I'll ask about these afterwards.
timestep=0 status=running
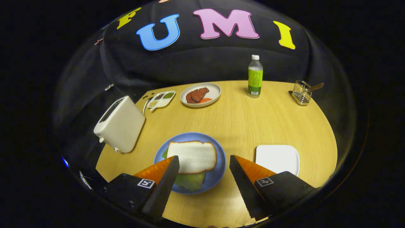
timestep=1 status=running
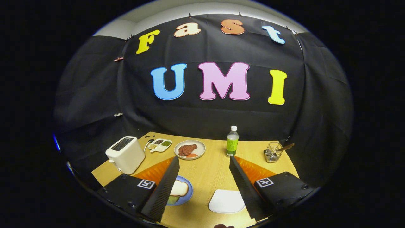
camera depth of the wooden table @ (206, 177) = 0.404 m
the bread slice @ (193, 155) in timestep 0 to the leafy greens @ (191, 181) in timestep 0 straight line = 0.074 m
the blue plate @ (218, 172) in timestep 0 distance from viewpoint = 0.207 m
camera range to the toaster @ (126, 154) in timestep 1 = 0.354 m
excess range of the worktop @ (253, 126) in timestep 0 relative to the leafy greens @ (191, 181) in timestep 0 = 0.110 m
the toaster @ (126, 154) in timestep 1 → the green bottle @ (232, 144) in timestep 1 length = 0.536 m
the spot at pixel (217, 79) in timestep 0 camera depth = 0.635 m
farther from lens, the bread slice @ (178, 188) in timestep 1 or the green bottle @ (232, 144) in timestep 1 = The green bottle
